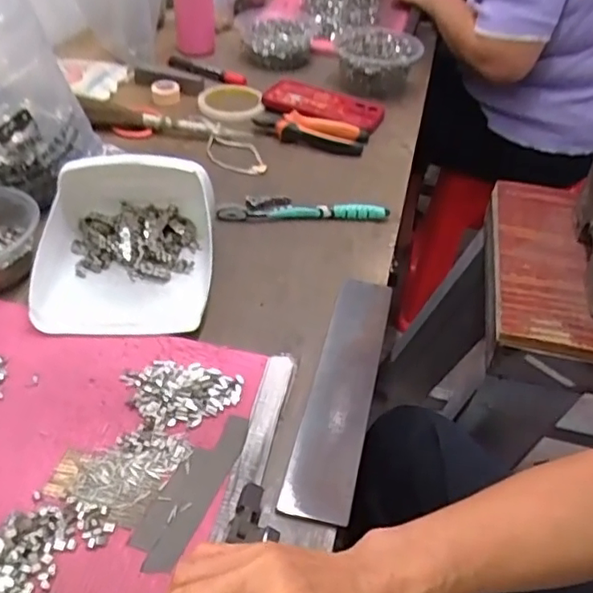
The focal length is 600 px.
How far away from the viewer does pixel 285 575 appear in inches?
11.83

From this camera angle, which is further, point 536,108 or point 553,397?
point 536,108

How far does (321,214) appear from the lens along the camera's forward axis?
0.658 meters

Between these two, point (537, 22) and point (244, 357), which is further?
point (537, 22)

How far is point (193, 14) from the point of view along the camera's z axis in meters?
0.991

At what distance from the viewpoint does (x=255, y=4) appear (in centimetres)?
113.6

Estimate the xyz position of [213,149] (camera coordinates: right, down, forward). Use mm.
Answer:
(-108, -191, 776)

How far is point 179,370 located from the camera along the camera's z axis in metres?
0.474

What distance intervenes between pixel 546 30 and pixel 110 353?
36.28 inches

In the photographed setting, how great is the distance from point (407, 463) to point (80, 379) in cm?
38.0

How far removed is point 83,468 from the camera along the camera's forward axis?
41.1 cm

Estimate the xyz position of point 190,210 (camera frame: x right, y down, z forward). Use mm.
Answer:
(-110, -89, 612)

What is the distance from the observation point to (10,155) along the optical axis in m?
0.575

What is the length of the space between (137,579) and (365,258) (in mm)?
366

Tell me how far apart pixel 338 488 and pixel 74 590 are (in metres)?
0.176

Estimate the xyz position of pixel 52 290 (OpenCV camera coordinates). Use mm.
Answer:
(-216, -5, 526)

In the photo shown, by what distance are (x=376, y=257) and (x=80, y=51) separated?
72.7 centimetres

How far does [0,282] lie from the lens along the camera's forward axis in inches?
20.94

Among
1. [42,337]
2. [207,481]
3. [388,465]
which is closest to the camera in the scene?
[207,481]

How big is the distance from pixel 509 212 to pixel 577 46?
0.473 meters

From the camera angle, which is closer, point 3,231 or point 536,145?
point 3,231

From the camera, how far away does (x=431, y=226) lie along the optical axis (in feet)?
4.659

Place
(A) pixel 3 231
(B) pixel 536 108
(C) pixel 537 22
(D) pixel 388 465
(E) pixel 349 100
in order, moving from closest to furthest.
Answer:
(A) pixel 3 231, (D) pixel 388 465, (E) pixel 349 100, (C) pixel 537 22, (B) pixel 536 108
